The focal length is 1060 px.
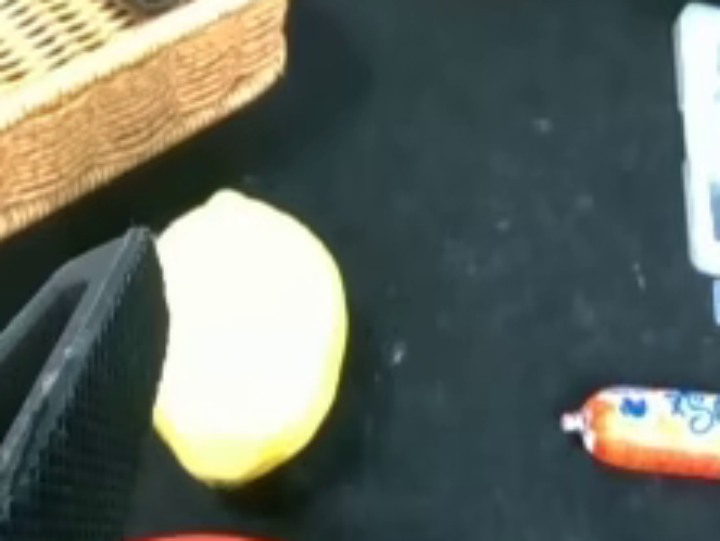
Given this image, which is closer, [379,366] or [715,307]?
[379,366]

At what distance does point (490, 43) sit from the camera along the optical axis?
43.0cm

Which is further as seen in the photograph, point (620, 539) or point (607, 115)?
point (607, 115)

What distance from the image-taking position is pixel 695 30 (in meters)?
0.445

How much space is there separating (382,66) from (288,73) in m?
0.037

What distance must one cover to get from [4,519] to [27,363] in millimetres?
20

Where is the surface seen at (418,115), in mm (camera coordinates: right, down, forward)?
(24, -60, 409)

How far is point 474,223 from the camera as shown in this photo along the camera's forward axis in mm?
392

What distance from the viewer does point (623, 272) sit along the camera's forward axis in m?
0.393

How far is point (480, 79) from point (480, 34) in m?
0.023

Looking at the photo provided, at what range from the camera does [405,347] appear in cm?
36.4

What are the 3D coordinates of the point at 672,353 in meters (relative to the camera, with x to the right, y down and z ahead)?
(0.116, 0.031, 0.381)

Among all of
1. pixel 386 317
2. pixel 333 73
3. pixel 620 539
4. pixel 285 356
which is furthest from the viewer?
pixel 333 73

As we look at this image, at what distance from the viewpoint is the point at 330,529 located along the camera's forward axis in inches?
13.10

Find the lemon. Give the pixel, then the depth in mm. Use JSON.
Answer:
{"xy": [249, 340], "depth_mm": 302}

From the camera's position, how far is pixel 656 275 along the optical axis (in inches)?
15.53

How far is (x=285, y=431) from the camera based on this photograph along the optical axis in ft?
0.996

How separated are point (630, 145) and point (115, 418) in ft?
1.136
